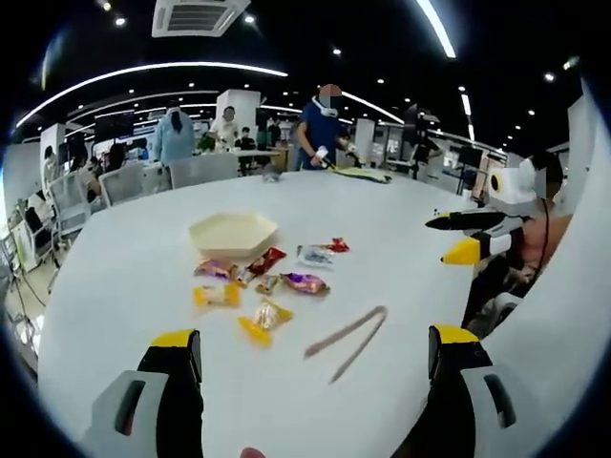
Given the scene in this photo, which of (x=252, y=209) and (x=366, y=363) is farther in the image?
(x=252, y=209)

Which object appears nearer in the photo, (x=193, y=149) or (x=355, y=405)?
(x=355, y=405)

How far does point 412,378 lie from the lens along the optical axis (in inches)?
7.08

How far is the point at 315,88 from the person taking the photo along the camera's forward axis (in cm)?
456.2

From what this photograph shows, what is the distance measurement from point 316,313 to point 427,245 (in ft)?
1.308

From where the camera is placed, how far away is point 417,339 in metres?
0.236

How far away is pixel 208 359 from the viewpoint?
0.620 feet

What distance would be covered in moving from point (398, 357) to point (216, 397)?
0.740ft

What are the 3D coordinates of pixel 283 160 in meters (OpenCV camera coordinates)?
(-0.622, -1.703, 4.319)

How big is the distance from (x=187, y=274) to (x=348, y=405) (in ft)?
1.106

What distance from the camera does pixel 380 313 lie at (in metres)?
0.285

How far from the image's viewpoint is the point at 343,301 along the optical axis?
307 mm

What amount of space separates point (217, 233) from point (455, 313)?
1.765 ft

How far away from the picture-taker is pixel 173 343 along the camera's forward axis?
0.069 m

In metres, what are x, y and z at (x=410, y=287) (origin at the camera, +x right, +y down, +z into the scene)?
(0.190, 0.097, 0.341)

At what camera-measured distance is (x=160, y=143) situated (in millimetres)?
1617

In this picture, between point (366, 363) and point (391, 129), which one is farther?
point (391, 129)

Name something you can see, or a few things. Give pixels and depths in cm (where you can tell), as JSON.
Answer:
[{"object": "cream hexagonal container", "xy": [232, 234], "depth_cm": 45.9}, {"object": "round white table", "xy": [125, 278]}]
